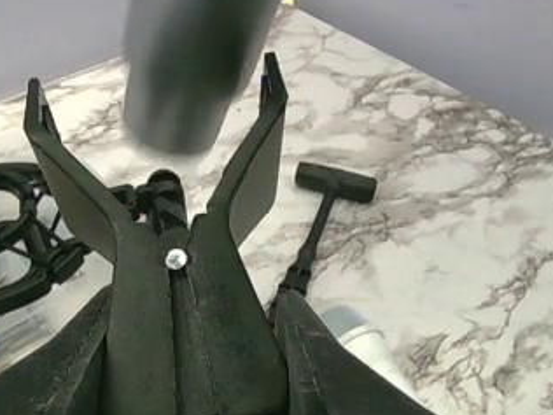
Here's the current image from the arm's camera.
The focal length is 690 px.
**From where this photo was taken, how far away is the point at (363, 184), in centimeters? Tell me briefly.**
The point at (363, 184) has a depth from the camera of 61.6 centimetres.

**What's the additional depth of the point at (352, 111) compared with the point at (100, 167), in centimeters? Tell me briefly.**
The front-to-back separation from the point at (100, 167) back to the point at (352, 111) is 10.1 centimetres.

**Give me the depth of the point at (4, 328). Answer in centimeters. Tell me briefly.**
From the viewpoint of this photo, the point at (4, 328) is 44.7 centimetres away.

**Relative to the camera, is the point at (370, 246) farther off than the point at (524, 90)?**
no

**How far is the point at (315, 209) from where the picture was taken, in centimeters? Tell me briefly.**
Along the camera's viewing axis, the point at (315, 209) is 61.4 centimetres out.

